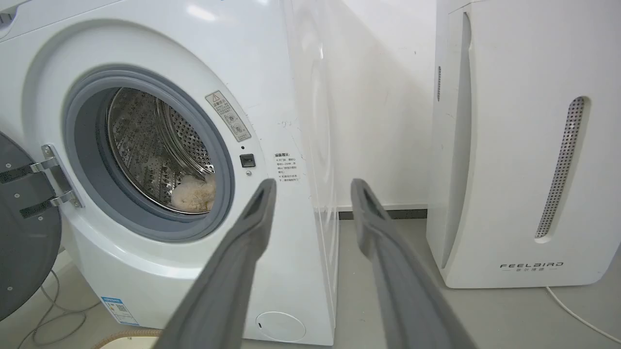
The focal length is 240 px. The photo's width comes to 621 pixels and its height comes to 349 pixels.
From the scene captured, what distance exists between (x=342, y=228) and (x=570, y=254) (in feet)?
2.174

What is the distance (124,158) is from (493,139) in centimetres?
80.6

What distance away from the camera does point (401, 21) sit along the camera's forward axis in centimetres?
69.0

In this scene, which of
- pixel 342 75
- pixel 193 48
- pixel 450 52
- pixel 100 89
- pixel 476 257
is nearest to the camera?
pixel 193 48

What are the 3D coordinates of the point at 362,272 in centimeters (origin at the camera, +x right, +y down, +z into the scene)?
(16.9, 31.5, 75.9)

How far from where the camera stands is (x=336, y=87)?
31.38 inches

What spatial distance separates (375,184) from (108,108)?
0.823 meters

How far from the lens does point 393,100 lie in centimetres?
78.3

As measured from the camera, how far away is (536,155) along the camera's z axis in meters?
0.449

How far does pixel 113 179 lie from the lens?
528mm

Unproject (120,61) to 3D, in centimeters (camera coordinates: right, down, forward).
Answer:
(-28.9, -17.2, 35.2)

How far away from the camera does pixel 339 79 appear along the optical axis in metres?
0.785

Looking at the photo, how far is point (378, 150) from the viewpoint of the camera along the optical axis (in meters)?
0.863

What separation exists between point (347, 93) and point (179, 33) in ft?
1.910

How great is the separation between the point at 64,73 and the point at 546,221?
988mm

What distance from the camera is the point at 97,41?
13.50 inches

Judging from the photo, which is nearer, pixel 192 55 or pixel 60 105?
pixel 192 55

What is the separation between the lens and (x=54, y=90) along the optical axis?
39.1 centimetres

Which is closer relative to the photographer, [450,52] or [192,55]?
[192,55]

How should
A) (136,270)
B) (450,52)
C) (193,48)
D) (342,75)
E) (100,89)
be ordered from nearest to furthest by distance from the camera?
(193,48) → (100,89) → (450,52) → (136,270) → (342,75)

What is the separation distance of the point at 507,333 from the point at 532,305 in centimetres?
11.9

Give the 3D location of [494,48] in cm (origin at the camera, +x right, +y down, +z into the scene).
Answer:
(31.9, -21.7, 39.7)

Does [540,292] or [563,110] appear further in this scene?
[540,292]
